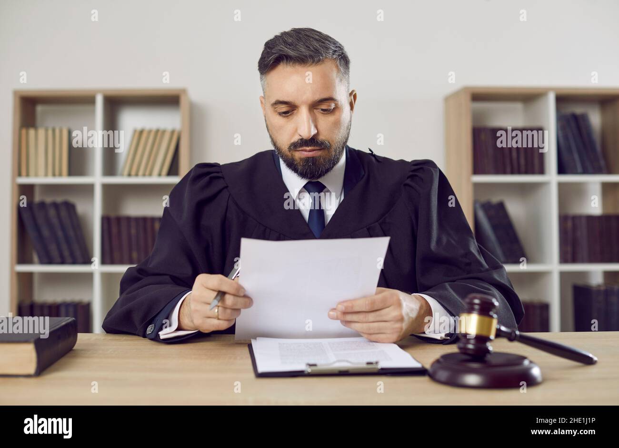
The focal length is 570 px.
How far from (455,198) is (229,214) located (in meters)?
0.80

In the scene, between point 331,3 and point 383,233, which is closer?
point 383,233

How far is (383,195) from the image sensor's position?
1973 mm

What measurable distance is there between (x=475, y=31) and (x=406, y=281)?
8.85 feet

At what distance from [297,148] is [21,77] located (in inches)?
111

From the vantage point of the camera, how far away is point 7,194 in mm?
3869

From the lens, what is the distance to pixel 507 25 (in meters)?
3.98

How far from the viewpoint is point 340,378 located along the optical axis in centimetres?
103

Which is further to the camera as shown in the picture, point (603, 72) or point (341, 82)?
point (603, 72)

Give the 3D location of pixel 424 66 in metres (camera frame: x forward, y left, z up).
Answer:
(3.93, -0.79, 1.08)

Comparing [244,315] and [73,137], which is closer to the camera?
[244,315]

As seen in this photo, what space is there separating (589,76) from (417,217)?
284 centimetres

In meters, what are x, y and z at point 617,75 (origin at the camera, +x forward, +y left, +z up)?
(4.07, -2.18, 1.06)

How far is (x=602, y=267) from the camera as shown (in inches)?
141

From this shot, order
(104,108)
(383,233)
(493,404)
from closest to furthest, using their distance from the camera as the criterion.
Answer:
(493,404), (383,233), (104,108)

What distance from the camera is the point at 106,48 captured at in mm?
3863

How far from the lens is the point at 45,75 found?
387 centimetres

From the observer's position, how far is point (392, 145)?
3.90m

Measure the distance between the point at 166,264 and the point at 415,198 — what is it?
0.86 m

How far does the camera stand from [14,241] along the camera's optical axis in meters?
3.48

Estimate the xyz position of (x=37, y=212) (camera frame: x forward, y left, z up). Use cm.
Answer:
(351, 167, 7)

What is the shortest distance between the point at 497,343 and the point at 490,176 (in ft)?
7.86

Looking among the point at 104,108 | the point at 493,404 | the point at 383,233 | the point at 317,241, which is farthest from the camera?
the point at 104,108
